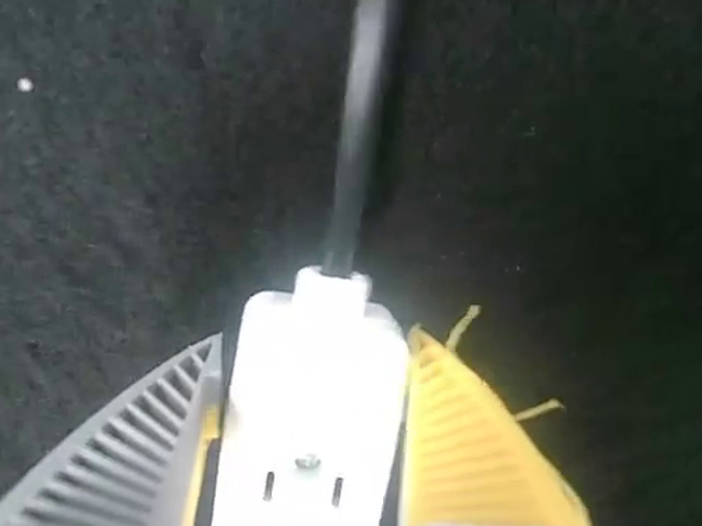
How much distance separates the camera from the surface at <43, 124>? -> 104 mm
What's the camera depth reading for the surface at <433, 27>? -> 100 mm
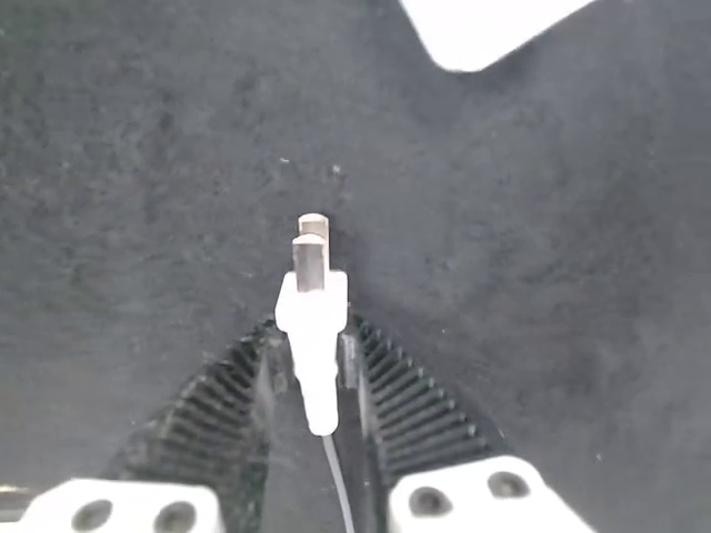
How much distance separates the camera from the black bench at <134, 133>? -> 105 mm
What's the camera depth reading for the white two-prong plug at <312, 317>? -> 110 mm
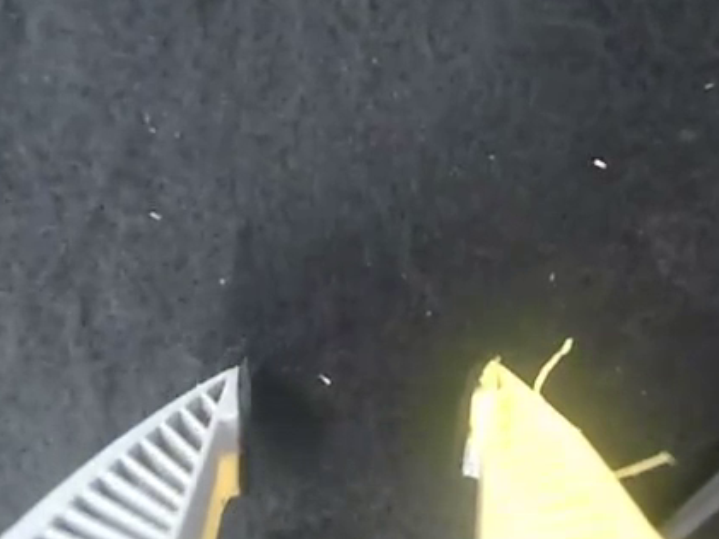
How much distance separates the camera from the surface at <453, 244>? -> 120 mm
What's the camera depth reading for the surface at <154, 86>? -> 116 mm
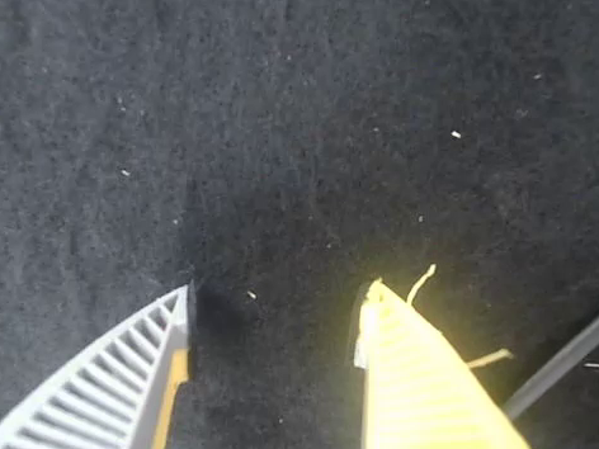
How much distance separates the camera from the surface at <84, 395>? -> 88 mm
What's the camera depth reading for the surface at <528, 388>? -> 128 mm
